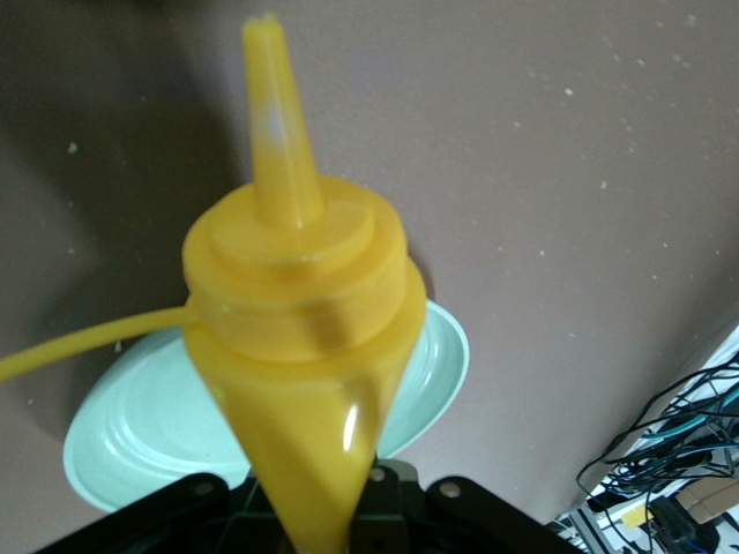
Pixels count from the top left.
depth at the spot at pixel x=713, y=405: 67.5 centimetres
the spot at pixel x=644, y=216 to the spot at pixel x=50, y=344 depth separation: 10.5 centimetres
sensor-to-spot at pixel x=657, y=401 distance: 59.3 centimetres
closer: the spot at pixel x=461, y=121 or the spot at pixel x=86, y=506: the spot at pixel x=461, y=121
depth reading for the spot at pixel x=372, y=184: 18.0 centimetres
